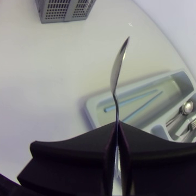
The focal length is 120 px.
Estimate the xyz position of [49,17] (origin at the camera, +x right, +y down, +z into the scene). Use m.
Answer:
(-0.133, -0.198, 0.248)

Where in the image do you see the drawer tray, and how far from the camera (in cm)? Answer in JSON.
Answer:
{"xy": [94, 106], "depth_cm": 19.3}

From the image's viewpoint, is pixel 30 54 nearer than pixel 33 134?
No

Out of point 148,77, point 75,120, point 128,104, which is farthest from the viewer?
point 148,77

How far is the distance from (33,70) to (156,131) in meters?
0.268

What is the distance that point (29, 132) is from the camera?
16.9cm

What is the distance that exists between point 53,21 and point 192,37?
2.030 ft

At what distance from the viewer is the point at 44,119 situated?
7.36 inches

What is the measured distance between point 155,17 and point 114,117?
66.7 cm

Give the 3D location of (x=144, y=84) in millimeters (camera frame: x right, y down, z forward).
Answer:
(92, -28, 236)

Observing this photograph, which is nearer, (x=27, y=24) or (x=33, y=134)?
(x=33, y=134)

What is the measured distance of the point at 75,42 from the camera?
0.898ft

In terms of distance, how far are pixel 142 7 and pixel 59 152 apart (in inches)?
33.48

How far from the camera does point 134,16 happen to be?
0.484 m

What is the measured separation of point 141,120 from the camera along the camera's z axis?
0.829ft

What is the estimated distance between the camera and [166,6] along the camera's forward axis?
1.538 ft

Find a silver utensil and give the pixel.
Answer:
(115, 80)

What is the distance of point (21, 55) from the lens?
209mm

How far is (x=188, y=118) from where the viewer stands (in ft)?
0.932
